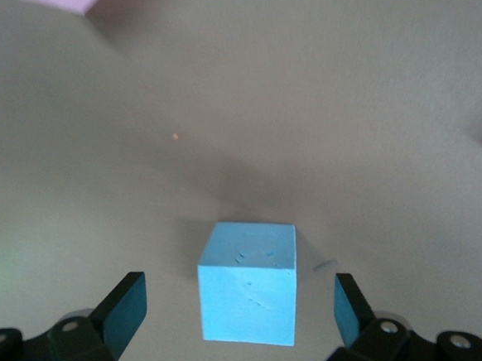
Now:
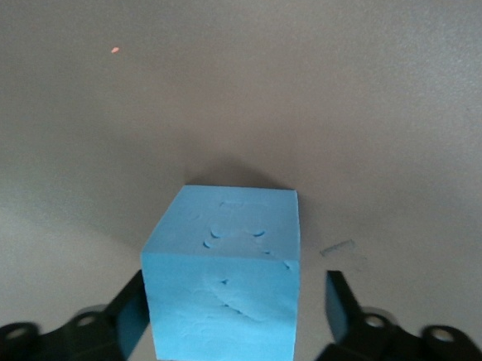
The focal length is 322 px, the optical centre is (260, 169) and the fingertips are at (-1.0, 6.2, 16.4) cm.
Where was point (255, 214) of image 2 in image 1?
[267, 241]
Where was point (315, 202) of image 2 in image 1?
[307, 233]
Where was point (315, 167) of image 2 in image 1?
[306, 209]
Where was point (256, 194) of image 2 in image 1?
[267, 228]
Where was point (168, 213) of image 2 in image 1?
[210, 242]
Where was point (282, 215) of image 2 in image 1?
[285, 241]
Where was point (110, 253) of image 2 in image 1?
[162, 272]
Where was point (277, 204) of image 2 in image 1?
[281, 234]
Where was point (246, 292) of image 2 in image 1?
[263, 290]
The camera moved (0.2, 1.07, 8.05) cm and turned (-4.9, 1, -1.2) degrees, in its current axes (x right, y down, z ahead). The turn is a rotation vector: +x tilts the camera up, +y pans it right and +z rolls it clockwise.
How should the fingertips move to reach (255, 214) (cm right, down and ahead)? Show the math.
Same point in image 1: (267, 241)
Lens distortion: small
Corrected for the turn = (267, 241) rotated by (4.9, -1, 1.2) degrees = (260, 213)
Parallax in x = 260 − 255 = 5 px, too small to triangulate
Estimated depth ≈ 14.5 cm
Right of the camera = (x − centre x) × depth / focal length = (255 − 260) × 14.5 / 322 = -0.2 cm
Down from the camera = (y − centre y) × depth / focal length = (214 − 169) × 14.5 / 322 = 2.0 cm
Offset = (right, down, depth) − fingertips = (-0.2, 2.0, 14.5) − (-1.0, 6.2, 16.4) = (0.8, -4.2, -1.9) cm
If I closed now, would that point be between the fingertips? no
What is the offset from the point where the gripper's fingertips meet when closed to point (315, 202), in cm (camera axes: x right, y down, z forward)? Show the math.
Same point in image 1: (307, 233)
Lens distortion: small, but there's too little parallax to triangulate reliably
Estimated depth ≈ 17.1 cm
Right of the camera = (x − centre x) × depth / focal length = (315 − 260) × 17.1 / 322 = 2.9 cm
Down from the camera = (y − centre y) × depth / focal length = (202 − 169) × 17.1 / 322 = 1.8 cm
Offset = (right, down, depth) − fingertips = (2.9, 1.8, 17.1) − (-1.0, 6.2, 16.4) = (3.9, -4.4, 0.7) cm
If I closed now, would that point be between the fingertips? no
